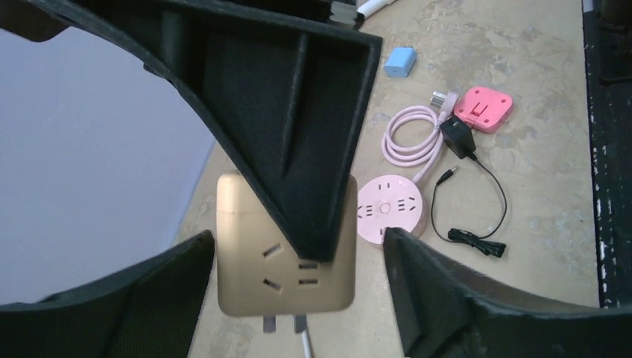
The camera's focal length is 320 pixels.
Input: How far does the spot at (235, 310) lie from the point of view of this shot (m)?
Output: 0.119 m
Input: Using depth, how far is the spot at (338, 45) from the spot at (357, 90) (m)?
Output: 0.015 m
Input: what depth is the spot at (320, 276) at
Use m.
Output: 0.123 m
